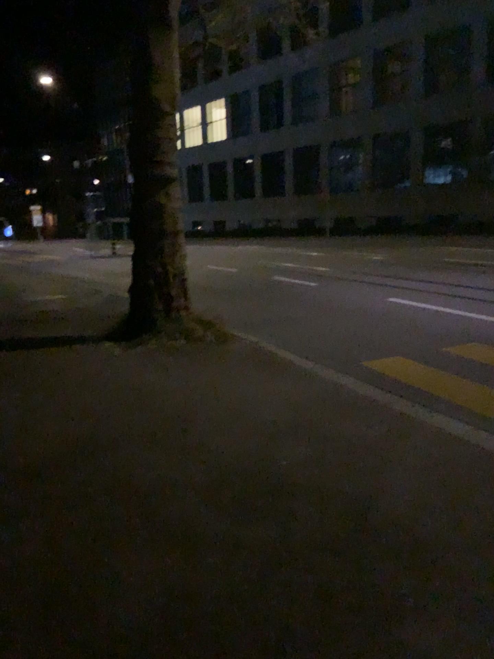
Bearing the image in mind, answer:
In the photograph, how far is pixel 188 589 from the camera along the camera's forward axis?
2.31 m

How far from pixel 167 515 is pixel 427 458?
5.75 ft

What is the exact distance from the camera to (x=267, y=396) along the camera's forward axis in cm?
484

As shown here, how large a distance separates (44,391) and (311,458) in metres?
2.64

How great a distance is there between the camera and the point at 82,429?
161 inches

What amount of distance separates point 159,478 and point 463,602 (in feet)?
5.83

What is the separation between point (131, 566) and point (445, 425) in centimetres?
269

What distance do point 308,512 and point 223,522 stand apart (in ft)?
1.51

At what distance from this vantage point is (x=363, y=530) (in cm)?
275

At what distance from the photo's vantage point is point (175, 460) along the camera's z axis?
3.56 metres

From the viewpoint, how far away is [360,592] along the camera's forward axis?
2.29 m

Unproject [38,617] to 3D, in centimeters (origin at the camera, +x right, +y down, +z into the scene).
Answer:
(-81, 115, 214)

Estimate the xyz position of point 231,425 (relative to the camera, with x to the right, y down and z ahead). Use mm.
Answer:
(-109, 781, 4199)

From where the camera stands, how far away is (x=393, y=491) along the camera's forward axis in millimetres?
3154

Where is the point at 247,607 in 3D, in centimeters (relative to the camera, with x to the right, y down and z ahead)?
(0, 114, 220)

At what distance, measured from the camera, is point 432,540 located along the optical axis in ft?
8.71

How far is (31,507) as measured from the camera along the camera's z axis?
9.84 feet
